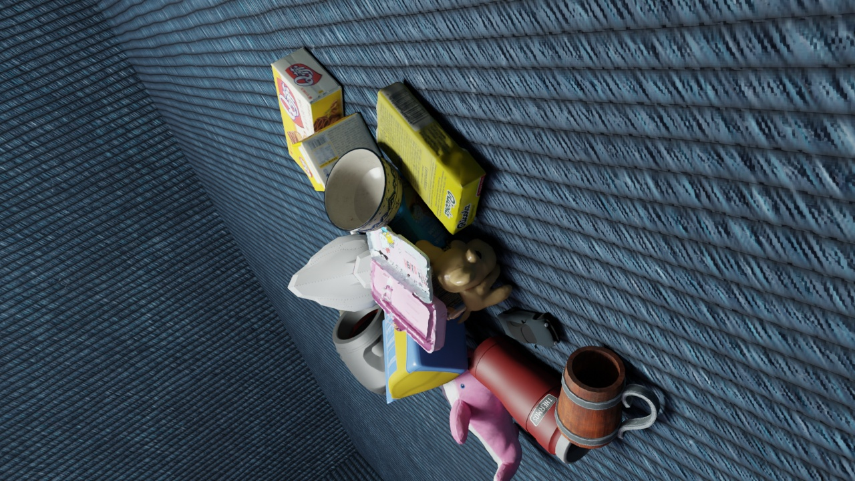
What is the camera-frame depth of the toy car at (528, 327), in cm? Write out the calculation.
Edges: (496, 318), (558, 329)
Physical size across the line of sight ~ 8.5 cm
Apparent size = sqrt((558 - 496)**2 + (329 - 318)**2) = 63 px
Focal length ~ 610 px
Distance from the camera = focal length * physical size / apparent size = 610 * 8.5 / 63 = 82.3 cm
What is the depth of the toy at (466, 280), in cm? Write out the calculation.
Edges: (419, 240), (465, 320)
Physical size across the line of sight ~ 12.3 cm
Apparent size = sqrt((465 - 419)**2 + (320 - 240)**2) = 92 px
Distance from the camera = focal length * physical size / apparent size = 610 * 12.3 / 92 = 81.6 cm
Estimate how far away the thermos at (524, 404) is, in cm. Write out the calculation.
Edges: (481, 342), (585, 454)
Physical size across the line of sight ~ 22.2 cm
Apparent size = sqrt((585 - 481)**2 + (454 - 342)**2) = 153 px
Distance from the camera = focal length * physical size / apparent size = 610 * 22.2 / 153 = 88.5 cm
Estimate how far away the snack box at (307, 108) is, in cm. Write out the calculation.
Edges: (280, 58), (303, 168)
Physical size across the line of sight ~ 19.0 cm
Apparent size = sqrt((303 - 280)**2 + (168 - 58)**2) = 112 px
Distance from the camera = focal length * physical size / apparent size = 610 * 19.0 / 112 = 103.5 cm
